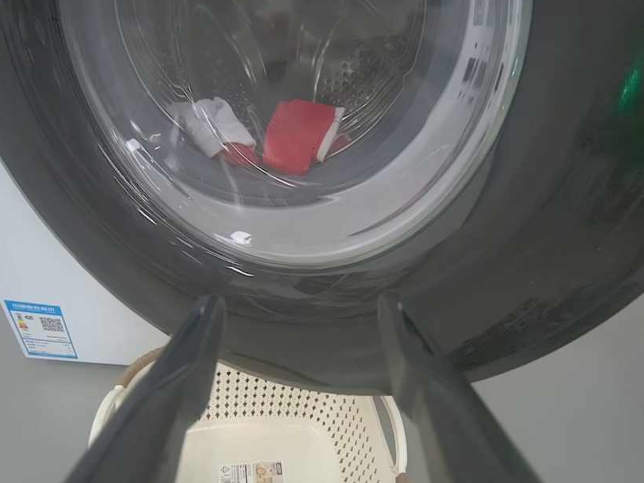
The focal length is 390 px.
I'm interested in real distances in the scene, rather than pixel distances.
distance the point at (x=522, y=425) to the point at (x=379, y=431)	31 centimeters
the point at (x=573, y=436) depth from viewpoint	60 centimeters
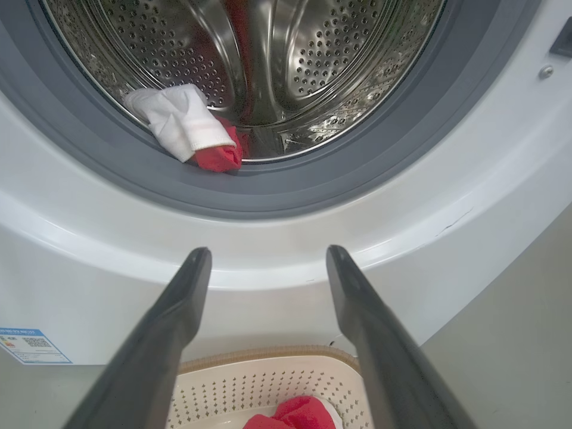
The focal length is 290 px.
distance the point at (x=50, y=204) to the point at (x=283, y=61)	38 centimeters
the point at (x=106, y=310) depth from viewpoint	30 centimeters
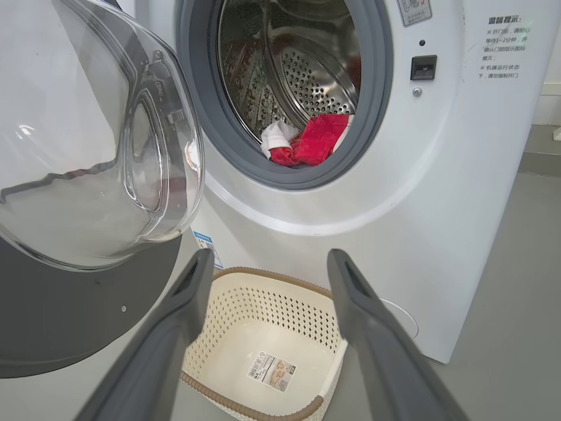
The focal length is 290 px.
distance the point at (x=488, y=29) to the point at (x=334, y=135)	25 centimeters
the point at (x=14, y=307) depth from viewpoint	20 centimeters
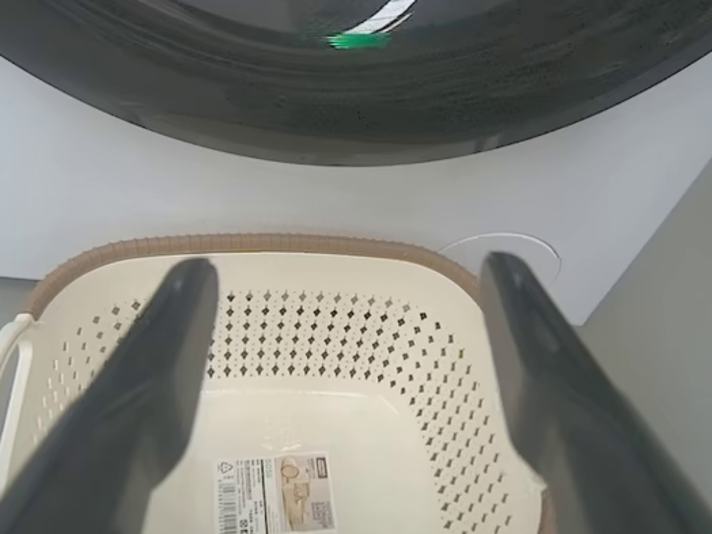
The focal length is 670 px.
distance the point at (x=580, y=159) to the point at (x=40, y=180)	35 centimeters
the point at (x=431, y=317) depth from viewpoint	46 centimeters
